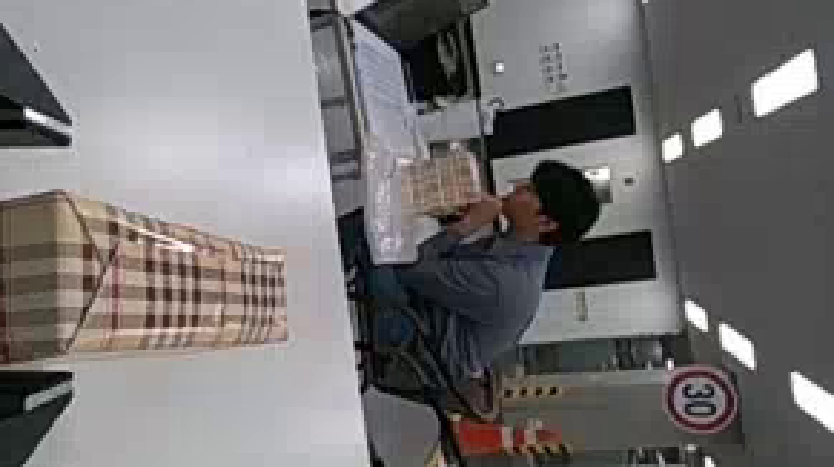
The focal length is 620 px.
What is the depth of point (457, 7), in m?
1.283
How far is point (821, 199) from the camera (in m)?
4.159
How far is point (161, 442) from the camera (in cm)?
33.1
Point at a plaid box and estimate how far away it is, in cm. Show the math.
Position in the image: (44, 276)
Opposite edges: (39, 196), (51, 356)
Apparent span = sqrt((51 - 39)^2 + (356 - 196)^2) = 160 px
True span: about 3.0 cm
Depth = focal length * true span / apparent span = 620 * 3.0 / 160 = 11.6 cm
